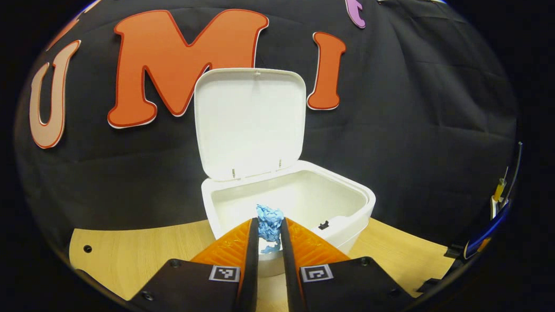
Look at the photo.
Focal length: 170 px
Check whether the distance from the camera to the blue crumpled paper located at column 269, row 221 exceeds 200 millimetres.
No.
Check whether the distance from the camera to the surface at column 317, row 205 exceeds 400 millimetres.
No.
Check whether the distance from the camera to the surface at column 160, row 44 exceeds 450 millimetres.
No.
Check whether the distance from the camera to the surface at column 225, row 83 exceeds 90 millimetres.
Yes.
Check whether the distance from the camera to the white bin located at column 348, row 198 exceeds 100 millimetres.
Yes.
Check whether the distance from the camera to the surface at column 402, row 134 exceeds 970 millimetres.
No.
